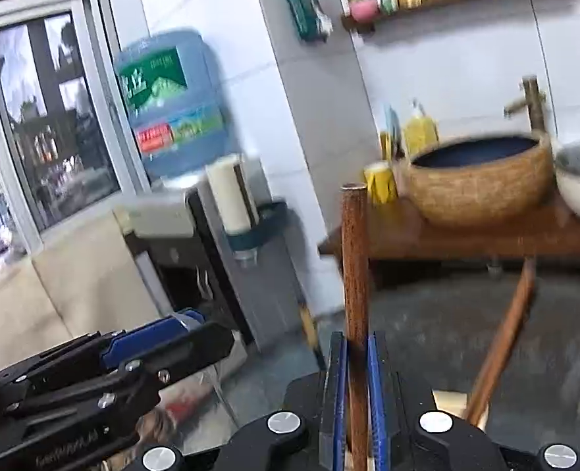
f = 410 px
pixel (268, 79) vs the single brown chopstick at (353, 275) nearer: the single brown chopstick at (353, 275)
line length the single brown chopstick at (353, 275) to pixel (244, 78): 41 in
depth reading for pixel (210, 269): 41 in
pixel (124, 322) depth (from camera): 46 in
